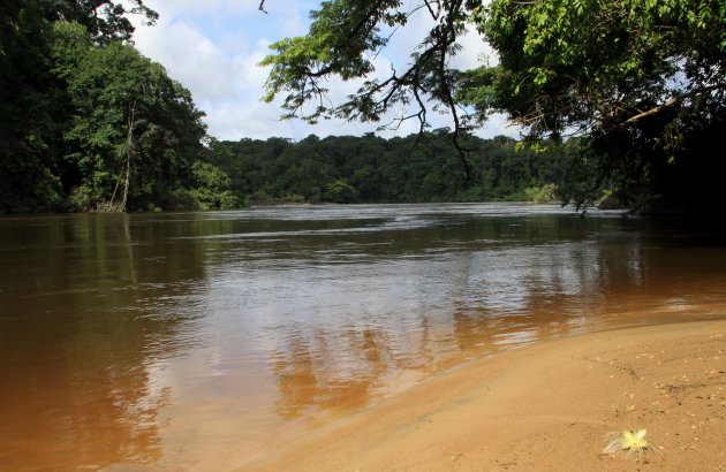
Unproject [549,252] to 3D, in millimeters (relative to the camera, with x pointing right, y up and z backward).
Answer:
(4332, -389, -13570)

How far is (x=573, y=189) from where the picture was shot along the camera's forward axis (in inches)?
796

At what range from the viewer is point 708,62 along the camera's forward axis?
40.0 ft

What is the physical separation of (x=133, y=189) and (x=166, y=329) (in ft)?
140

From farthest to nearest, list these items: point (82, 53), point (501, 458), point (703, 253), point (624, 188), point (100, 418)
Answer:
1. point (82, 53)
2. point (624, 188)
3. point (703, 253)
4. point (100, 418)
5. point (501, 458)

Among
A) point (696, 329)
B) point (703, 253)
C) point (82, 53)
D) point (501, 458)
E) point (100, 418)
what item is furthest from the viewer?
point (82, 53)

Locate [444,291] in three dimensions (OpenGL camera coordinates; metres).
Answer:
(1.18, -0.81, -8.46)

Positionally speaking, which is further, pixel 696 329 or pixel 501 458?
pixel 696 329

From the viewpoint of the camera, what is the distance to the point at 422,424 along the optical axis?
327 cm

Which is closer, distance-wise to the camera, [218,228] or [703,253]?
[703,253]

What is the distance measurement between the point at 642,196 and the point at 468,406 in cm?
3088

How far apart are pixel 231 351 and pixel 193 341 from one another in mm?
618

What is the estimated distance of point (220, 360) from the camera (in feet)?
16.7

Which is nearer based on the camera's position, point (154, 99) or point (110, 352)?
point (110, 352)

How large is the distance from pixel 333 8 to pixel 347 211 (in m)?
38.1

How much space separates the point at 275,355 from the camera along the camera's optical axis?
5.26 meters

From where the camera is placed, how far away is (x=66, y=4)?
50312mm

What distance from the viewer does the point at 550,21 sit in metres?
7.20

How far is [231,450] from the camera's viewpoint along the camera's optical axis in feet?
11.1

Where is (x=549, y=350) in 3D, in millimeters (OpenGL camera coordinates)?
(1504, -927, -4711)

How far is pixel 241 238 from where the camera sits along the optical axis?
1884cm

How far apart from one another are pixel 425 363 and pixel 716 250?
10.5 m

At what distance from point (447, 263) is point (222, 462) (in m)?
9.01
